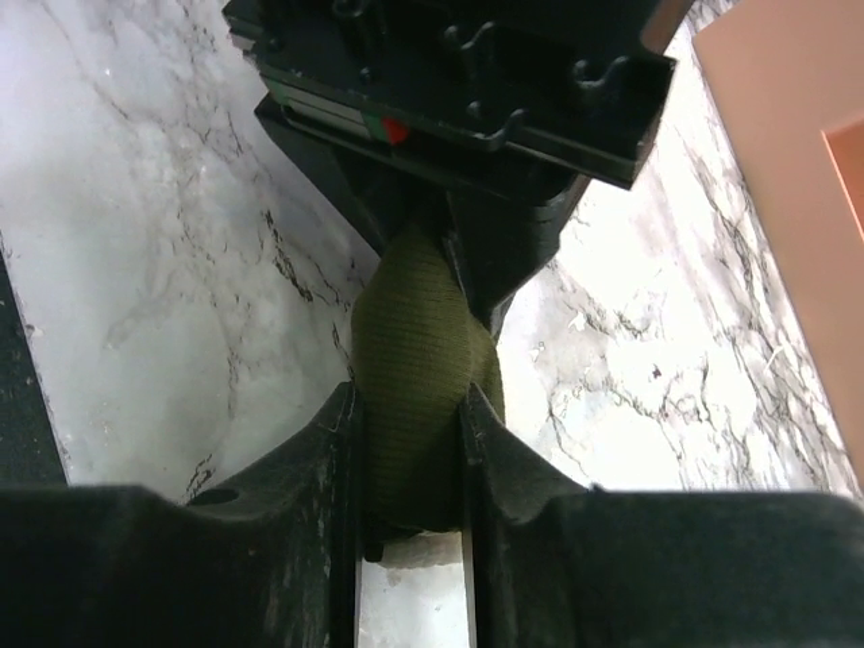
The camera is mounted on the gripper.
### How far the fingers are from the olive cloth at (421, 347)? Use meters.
0.025

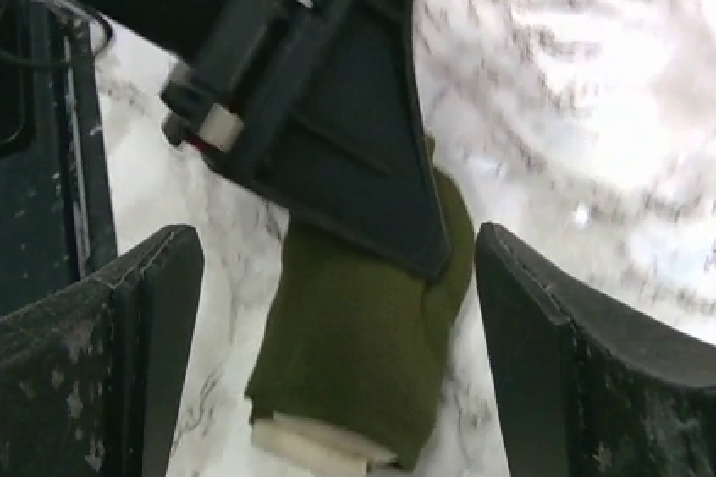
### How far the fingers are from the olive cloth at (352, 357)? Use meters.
0.058

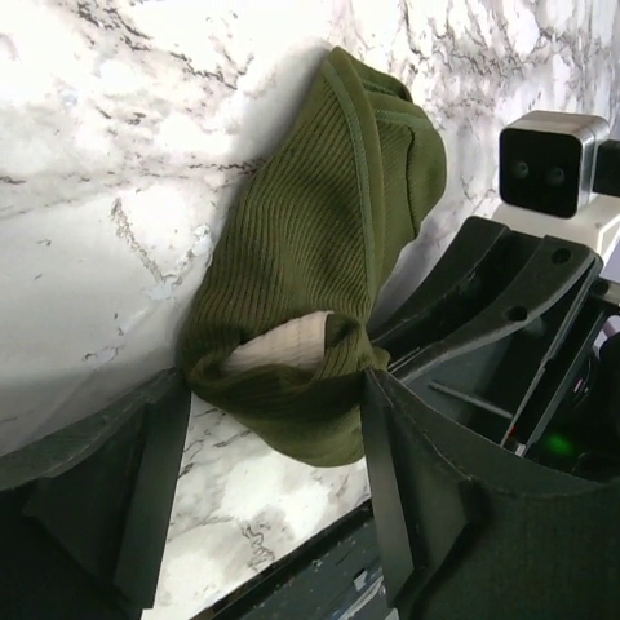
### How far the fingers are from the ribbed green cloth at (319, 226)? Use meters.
0.051

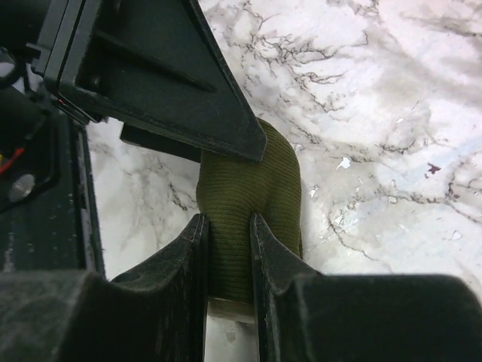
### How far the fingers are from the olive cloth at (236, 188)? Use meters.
0.021

